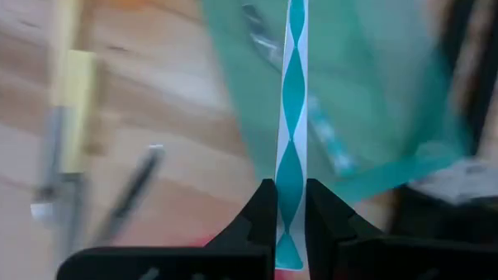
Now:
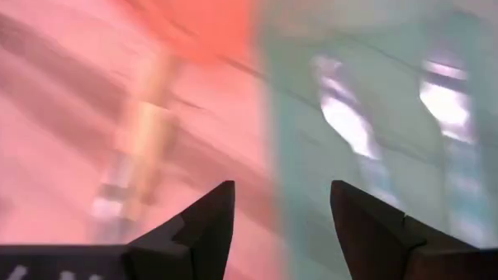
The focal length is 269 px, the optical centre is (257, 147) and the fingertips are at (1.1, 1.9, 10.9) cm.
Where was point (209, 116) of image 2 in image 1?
[140, 58]
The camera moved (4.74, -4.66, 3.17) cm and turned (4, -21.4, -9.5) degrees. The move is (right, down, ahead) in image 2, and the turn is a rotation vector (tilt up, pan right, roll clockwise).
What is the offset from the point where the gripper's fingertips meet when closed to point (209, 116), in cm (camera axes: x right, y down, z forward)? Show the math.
Same point in image 1: (140, 58)
Lens distortion: small
Without the rotation = (140, 58) rotated by (-4, 21.4, 9.5) degrees = (261, 76)
Disparity in x = 261 − 209 = 52 px
Pixels from centre = 261 − 257 = 4 px
Depth = (focal length × move right − pixels from centre × move ahead) / disparity = (269 × 4.74 − 4 × 3.17) / 52 = (1275.06 − 12.68) / 52 = 1262.38 / 52 = 24.3 cm
Right of the camera = (x − centre x) × depth / focal length = (209 − 257) × 24.3 / 269 = -4.3 cm
Down from the camera = (y − centre y) × depth / focal length = (116 − 147) × 24.3 / 269 = -2.8 cm
From the fingertips = (right, down, depth) − fingertips = (-4.3, -2.8, 24.3) − (1.1, 1.9, 10.9) = (-5.4, -4.7, 13.4) cm
Between the fingers? no
